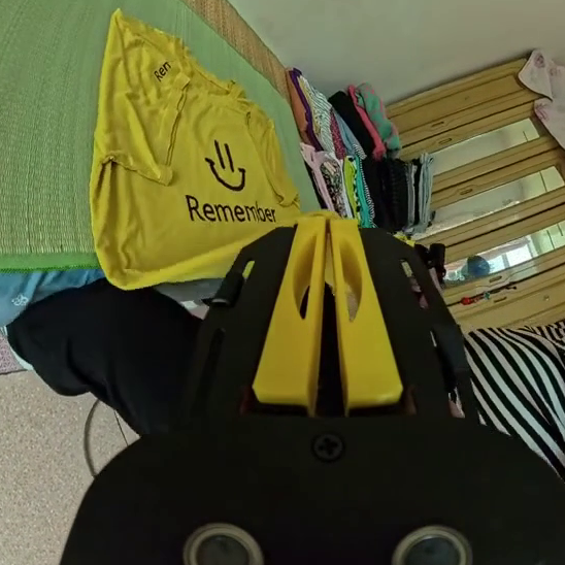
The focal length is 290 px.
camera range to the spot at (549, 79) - 114.4 centimeters
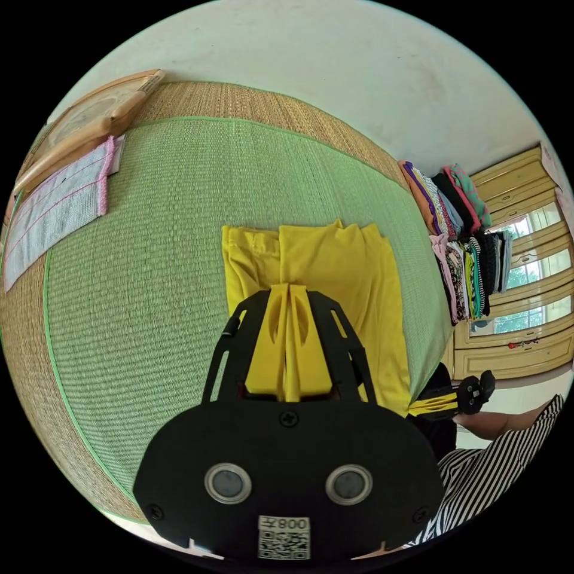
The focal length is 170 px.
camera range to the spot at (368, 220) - 35.8 centimeters
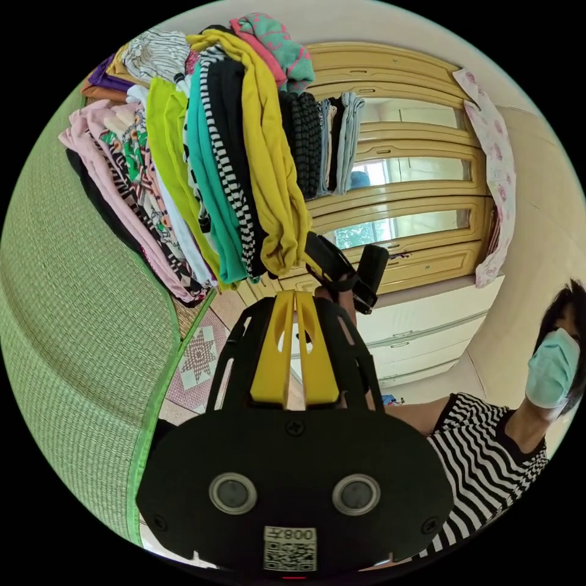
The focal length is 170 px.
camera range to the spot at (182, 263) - 28.9 centimeters
